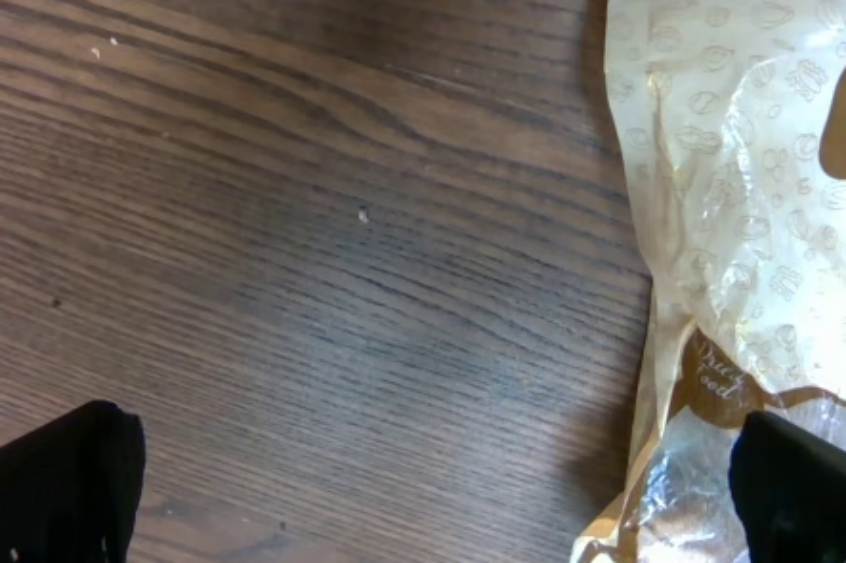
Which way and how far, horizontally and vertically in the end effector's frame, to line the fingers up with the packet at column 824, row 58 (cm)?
right: 7.3cm, up: 4.9cm

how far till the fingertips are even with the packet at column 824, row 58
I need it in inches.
1.7in

